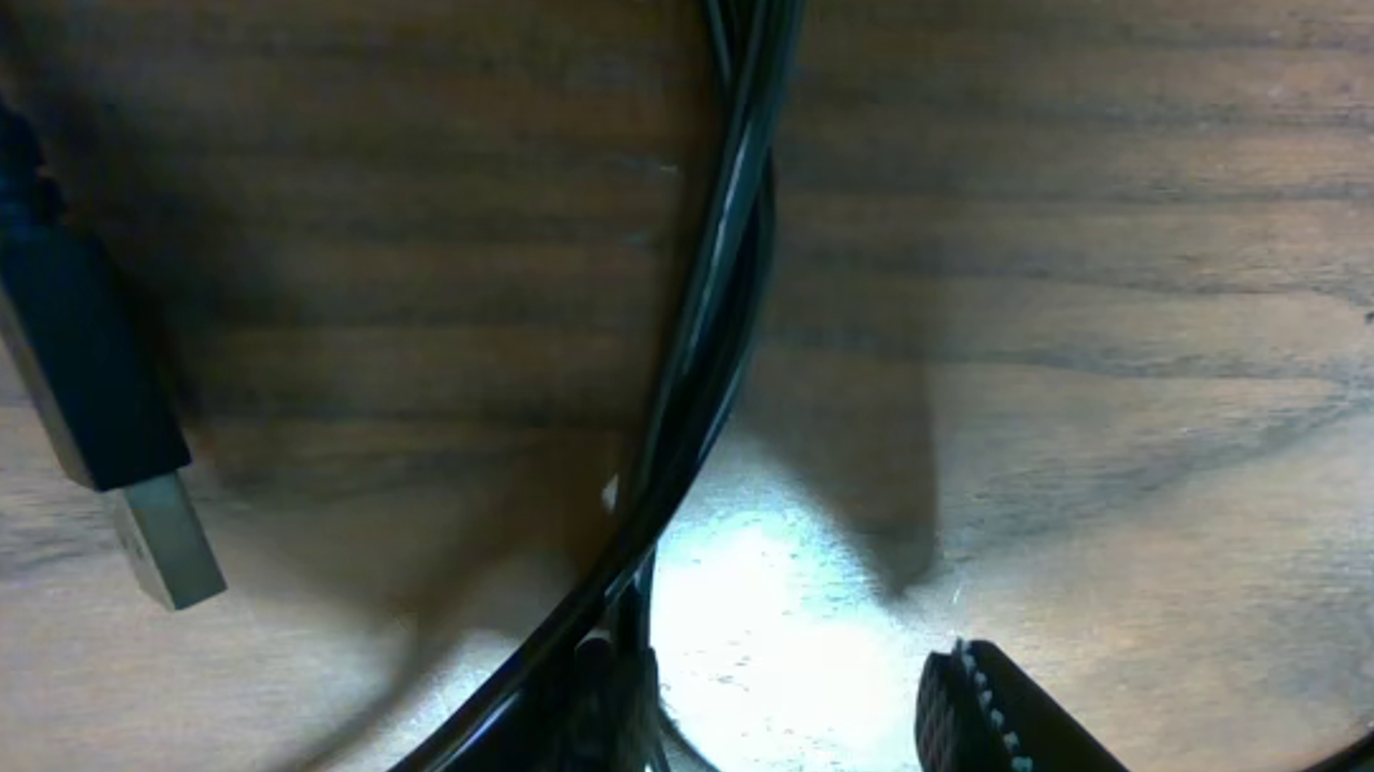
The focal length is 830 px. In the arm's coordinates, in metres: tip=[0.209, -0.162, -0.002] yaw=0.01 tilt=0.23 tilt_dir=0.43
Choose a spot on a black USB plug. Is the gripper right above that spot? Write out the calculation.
Black USB plug: pixel (41, 269)
Spot straight below the gripper: (764, 636)
Error right in the image ≈ -0.064 m
Error up in the image ≈ 0.050 m
Image right, in the arm's axes = (cos(yaw), sin(yaw)) = (cos(0.01), sin(0.01)) = (1.000, 0.010)
Image up, in the arm's axes = (-sin(yaw), cos(yaw)) = (-0.010, 1.000)
Move = error right · image right + error up · image up = -0.064 · (1.000, 0.010) + 0.050 · (-0.010, 1.000) = (-0.065, 0.049) m
New position = tip + move = (0.209, -0.162) + (-0.065, 0.049) = (0.144, -0.113) m
Length of the move = √((-0.065)² + 0.049²) = 0.081 m
Lined up (within 0.02 m)? 0.081 ≥ 0.02, so no
